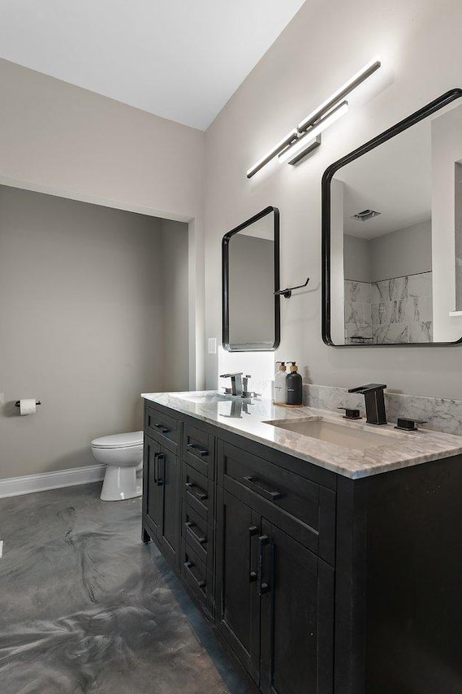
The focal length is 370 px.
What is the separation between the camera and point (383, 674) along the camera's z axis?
824mm

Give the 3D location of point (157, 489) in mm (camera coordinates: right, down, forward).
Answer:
(-386, 751, 1934)

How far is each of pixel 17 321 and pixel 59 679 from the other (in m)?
2.44

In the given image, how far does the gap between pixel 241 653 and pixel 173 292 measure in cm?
278

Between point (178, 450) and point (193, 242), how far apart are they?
173 cm

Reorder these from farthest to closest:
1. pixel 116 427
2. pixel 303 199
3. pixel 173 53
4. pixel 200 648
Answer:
pixel 116 427, pixel 173 53, pixel 303 199, pixel 200 648

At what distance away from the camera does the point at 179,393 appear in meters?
2.39

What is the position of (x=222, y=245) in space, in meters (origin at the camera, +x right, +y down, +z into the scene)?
(-0.06, -0.71, 2.59)

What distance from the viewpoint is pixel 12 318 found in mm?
2921

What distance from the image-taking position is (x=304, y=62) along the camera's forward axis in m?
1.84

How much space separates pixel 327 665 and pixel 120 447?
2180mm

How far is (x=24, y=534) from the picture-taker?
2.27 meters

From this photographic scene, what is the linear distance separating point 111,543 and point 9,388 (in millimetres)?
1534

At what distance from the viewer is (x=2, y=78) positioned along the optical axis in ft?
7.16

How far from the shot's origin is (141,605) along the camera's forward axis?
163 centimetres

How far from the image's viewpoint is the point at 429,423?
1216 millimetres

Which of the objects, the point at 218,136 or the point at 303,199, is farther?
the point at 218,136

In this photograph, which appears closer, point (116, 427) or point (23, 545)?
point (23, 545)

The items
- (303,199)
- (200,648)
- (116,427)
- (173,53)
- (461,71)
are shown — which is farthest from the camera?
(116,427)

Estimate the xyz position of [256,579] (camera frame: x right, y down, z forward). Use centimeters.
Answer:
(7, 69, 110)

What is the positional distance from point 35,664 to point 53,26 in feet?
9.71

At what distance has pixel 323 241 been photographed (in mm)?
1663
